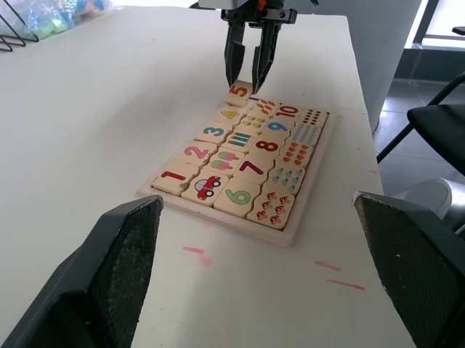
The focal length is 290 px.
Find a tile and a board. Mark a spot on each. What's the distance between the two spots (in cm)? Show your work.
Tile: pixel (235, 201), depth ≈ 22.3 cm
Board: pixel (251, 185), depth ≈ 23.6 cm
Offset across the image ≈ 1.8 cm
Depth offset = 23.6 - 22.3 = 1.3 cm
Total distance = √(offset across the image² + depth offset²) = √(1.8² + 1.3²) = 2.2 cm
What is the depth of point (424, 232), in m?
0.068
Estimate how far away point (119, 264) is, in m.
0.067
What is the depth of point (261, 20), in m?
0.307
